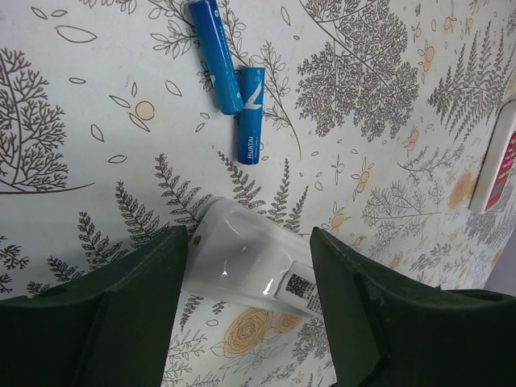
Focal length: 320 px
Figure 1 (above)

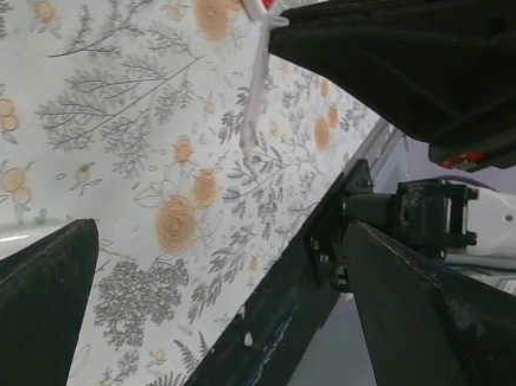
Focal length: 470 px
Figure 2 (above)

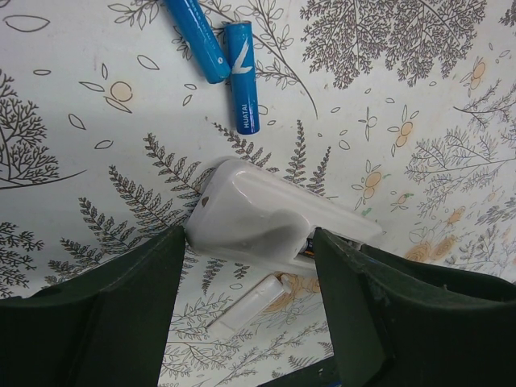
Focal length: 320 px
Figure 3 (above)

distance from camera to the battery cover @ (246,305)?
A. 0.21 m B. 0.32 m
A.

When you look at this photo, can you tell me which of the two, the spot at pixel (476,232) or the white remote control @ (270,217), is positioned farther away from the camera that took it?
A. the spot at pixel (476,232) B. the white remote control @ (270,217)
A.

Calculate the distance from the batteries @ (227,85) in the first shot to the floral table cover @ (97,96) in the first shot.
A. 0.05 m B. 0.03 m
A.

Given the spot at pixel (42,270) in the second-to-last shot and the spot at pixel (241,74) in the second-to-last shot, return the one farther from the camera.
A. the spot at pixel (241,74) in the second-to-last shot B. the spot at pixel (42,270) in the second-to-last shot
A.

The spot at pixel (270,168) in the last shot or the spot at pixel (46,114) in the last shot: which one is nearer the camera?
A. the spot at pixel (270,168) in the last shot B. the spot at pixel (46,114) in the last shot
B.

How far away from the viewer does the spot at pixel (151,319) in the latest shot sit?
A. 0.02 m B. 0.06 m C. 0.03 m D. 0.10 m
D.

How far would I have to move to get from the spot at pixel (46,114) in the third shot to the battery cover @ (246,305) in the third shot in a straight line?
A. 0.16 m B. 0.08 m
A.

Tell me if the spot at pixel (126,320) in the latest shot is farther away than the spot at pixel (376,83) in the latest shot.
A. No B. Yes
A.

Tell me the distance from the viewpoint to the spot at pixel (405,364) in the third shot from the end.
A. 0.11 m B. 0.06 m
B.

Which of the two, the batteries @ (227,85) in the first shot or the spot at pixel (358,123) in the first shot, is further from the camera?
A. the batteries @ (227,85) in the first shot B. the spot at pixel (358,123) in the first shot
B.

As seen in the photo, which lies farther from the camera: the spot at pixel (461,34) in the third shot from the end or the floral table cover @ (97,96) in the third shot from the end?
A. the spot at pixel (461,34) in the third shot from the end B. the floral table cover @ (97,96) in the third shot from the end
A.

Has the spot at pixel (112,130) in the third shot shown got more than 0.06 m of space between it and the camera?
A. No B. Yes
B.

